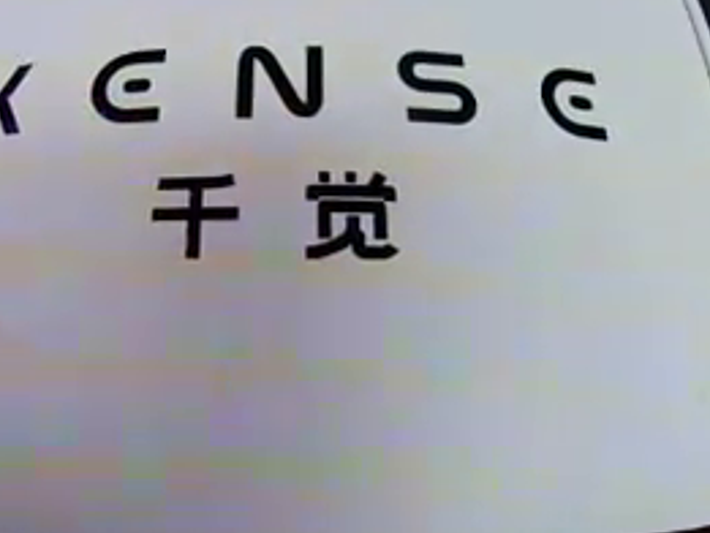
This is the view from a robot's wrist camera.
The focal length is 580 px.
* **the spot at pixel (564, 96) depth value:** 0.101 meters
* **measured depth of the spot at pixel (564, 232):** 0.093 meters
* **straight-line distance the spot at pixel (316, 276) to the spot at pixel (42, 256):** 0.044 meters
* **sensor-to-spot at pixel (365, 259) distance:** 0.087 meters
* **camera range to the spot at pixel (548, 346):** 0.088 meters
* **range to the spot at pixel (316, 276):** 0.085 meters
